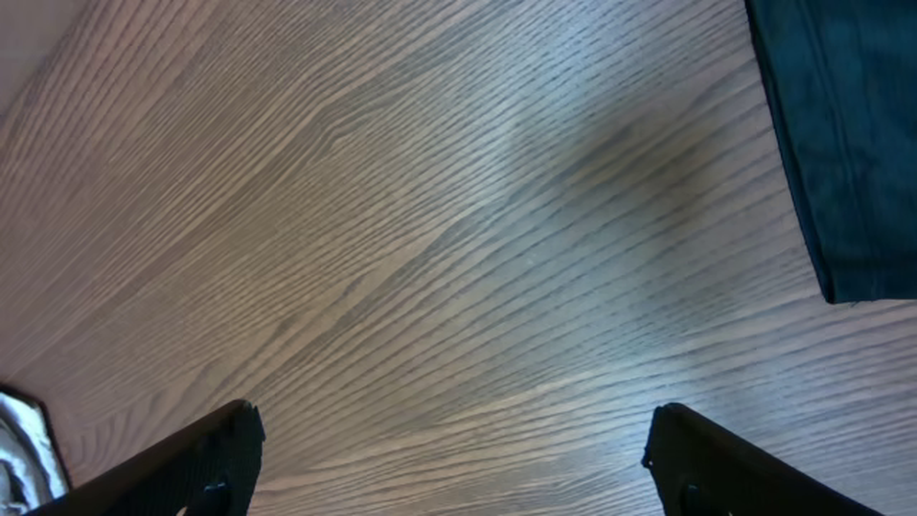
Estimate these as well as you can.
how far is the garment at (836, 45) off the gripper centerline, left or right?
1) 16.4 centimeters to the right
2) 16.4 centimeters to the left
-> 1
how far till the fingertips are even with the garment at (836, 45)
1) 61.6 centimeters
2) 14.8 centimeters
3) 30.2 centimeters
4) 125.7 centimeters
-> 2
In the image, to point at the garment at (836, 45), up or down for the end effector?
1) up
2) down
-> 1
